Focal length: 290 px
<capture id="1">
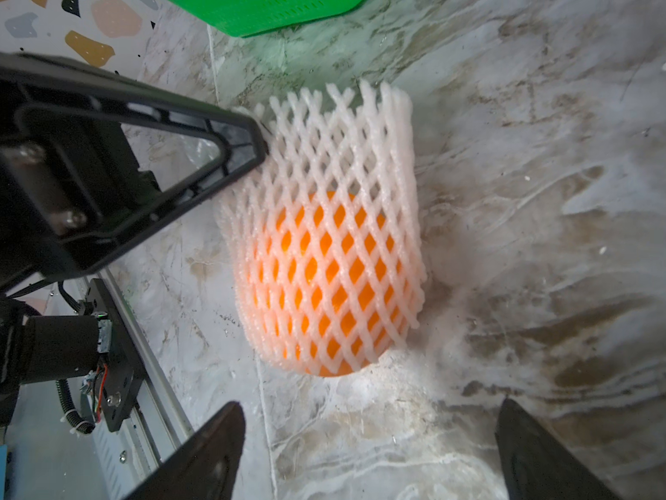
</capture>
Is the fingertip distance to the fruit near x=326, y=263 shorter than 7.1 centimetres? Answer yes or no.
Yes

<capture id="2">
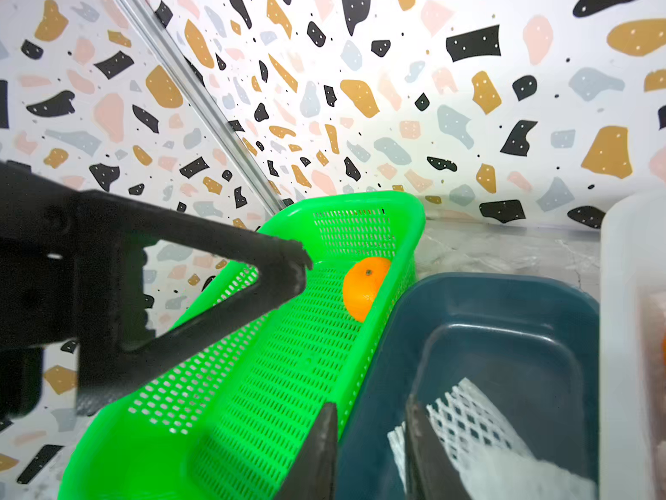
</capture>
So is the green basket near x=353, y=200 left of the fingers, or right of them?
left

